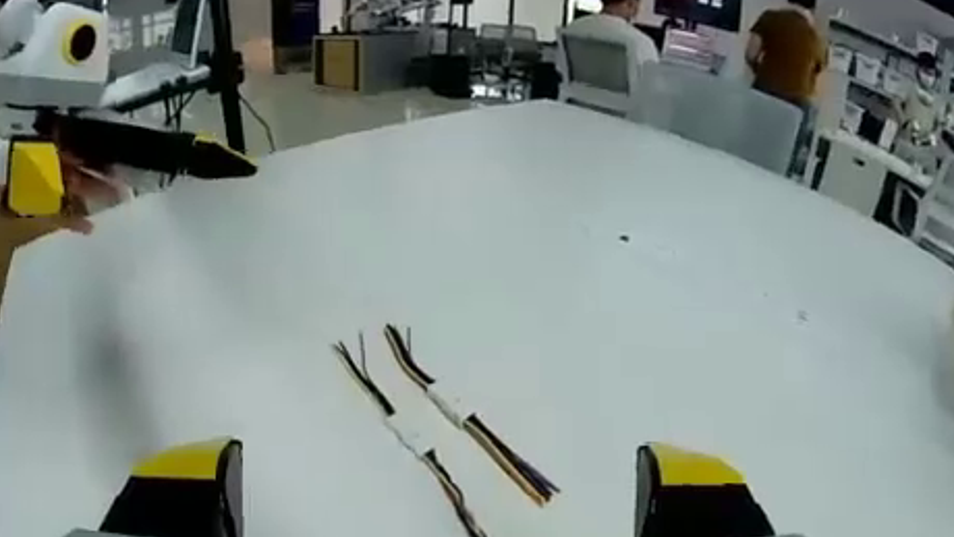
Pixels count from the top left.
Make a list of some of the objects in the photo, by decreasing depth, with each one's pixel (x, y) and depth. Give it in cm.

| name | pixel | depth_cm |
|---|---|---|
| gray mesh chair | [492, 36] | 510.6 |
| gray mesh chair | [523, 42] | 497.8 |
| gray mesh chair | [600, 75] | 194.1 |
| gray mesh chair | [706, 108] | 84.2 |
| gray mesh chair | [766, 137] | 73.8 |
| bundled wire cable | [523, 473] | 20.7 |

